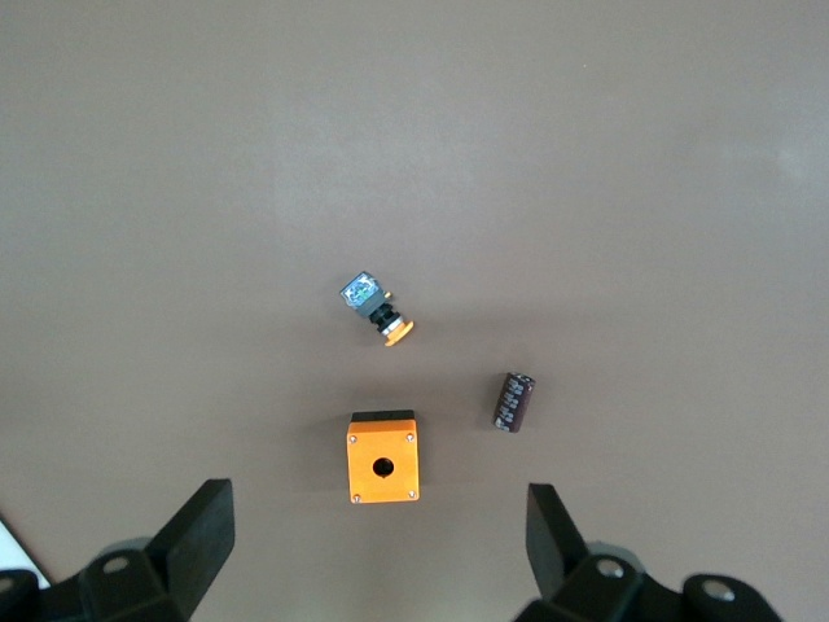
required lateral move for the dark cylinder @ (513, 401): Right
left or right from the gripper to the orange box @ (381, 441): Left
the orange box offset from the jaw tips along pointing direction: 342 mm
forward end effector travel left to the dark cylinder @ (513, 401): 381 mm
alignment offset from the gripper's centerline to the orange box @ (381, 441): 23 mm to the left, then 112 mm down
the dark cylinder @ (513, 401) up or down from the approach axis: Down
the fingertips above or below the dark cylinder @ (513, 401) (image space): Below
